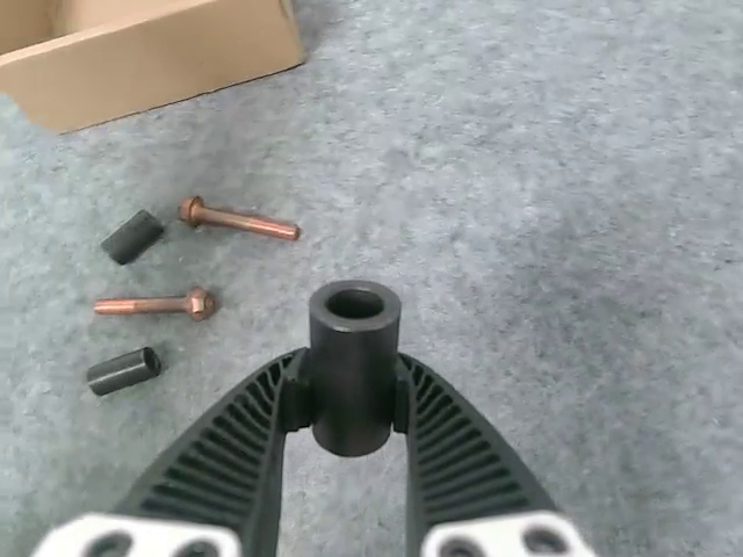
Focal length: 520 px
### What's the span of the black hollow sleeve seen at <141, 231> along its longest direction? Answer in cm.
3.4

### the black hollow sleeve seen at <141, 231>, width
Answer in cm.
1.9

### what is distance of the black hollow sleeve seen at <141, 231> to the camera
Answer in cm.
31.7

